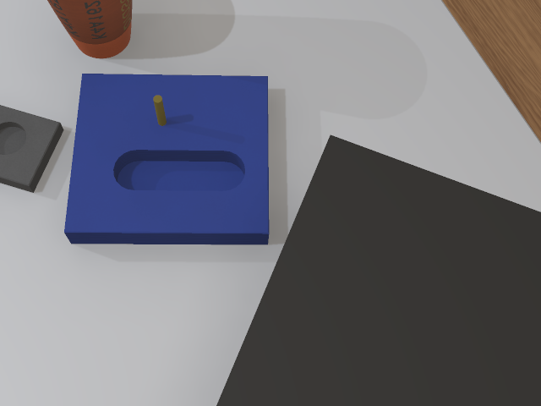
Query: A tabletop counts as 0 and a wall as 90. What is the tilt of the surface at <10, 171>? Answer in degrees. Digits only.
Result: 0
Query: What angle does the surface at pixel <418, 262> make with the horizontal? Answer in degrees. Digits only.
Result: 0
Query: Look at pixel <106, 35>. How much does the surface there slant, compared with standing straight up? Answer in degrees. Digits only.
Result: 9
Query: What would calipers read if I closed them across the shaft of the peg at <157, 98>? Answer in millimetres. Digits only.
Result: 4
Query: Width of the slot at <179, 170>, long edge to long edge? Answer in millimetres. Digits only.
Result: 21
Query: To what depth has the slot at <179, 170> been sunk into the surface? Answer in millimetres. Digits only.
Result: 12
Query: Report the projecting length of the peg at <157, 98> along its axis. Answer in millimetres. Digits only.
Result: 21
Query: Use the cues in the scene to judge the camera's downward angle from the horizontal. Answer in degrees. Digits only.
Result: 66
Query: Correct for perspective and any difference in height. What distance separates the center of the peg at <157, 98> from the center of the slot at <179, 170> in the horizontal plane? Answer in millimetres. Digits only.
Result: 27
